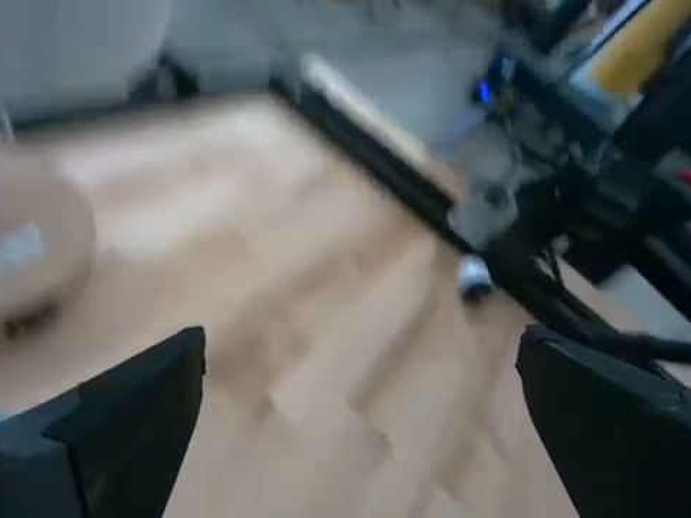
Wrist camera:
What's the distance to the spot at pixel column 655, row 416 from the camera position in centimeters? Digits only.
6.9
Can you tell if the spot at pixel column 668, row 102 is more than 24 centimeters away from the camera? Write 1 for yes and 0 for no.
1
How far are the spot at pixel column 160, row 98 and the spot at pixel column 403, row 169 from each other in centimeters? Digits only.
29.6
